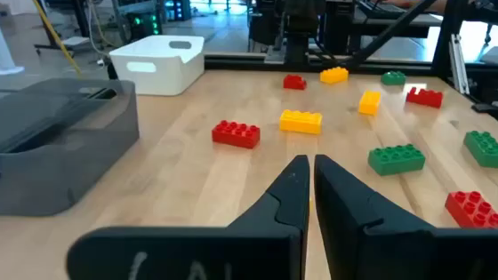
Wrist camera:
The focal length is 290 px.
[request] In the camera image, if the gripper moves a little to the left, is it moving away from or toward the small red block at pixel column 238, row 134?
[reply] toward
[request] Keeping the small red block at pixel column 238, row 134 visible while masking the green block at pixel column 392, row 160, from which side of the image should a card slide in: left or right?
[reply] right
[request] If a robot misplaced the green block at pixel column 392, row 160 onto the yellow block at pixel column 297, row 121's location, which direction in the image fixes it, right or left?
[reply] right
